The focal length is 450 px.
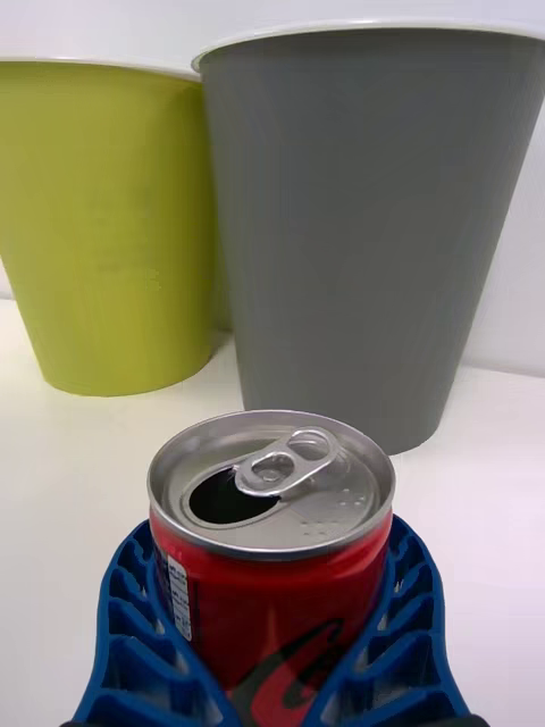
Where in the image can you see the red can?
(273, 546)

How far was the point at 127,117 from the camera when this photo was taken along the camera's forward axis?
0.269 m

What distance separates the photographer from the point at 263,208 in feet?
0.755

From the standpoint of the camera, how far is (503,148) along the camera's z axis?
211 millimetres

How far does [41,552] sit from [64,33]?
1.469 feet

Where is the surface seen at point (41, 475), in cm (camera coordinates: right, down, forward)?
(-14.1, 6.8, 27.6)

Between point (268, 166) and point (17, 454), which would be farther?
point (17, 454)

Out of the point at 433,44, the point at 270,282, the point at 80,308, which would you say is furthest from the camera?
the point at 80,308

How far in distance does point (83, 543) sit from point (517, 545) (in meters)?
0.224

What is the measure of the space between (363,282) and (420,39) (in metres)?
0.105

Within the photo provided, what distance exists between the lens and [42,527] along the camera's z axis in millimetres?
237

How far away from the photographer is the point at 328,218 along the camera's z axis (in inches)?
8.62

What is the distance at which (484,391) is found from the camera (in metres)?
0.378

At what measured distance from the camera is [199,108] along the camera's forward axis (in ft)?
0.966

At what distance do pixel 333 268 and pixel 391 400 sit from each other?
9.4cm

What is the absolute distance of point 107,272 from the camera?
316 millimetres

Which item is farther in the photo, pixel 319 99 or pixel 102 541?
pixel 102 541

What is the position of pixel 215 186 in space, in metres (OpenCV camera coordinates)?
(-0.031, -0.107, 0.265)
